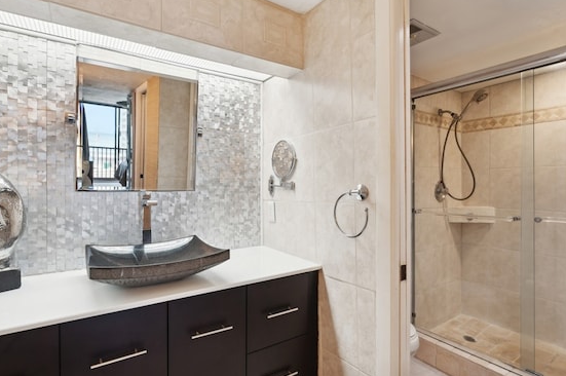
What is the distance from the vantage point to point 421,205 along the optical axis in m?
2.59

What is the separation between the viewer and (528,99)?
7.38 feet

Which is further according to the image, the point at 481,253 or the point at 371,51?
the point at 481,253

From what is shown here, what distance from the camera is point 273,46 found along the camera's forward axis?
161 centimetres

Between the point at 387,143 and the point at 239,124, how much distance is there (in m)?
1.10

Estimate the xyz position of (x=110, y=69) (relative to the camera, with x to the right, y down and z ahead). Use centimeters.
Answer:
(-89, -62, 160)

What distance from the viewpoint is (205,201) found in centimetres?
192

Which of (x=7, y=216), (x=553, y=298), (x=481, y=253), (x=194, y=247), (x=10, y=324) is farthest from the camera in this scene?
(x=481, y=253)

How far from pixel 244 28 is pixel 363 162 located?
886mm

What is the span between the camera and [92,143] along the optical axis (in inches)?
62.2

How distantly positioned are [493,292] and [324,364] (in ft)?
6.41

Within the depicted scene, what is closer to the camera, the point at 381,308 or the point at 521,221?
the point at 381,308

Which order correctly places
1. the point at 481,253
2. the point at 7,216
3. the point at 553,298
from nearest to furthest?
the point at 7,216
the point at 553,298
the point at 481,253

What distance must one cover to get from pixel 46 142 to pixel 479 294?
3372 mm

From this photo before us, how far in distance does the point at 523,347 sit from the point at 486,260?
731mm

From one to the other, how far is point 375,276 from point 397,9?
1118 millimetres

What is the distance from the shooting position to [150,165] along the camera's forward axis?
1.72 metres

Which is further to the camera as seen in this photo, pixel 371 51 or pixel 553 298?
pixel 553 298

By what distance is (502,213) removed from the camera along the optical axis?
254 cm

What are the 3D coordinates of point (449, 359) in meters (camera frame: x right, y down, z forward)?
(1.15, 1.18, 2.08)

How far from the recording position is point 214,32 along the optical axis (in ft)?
4.69

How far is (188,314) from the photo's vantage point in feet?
4.01

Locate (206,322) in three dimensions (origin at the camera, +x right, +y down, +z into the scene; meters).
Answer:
(-0.31, 0.55, 1.26)
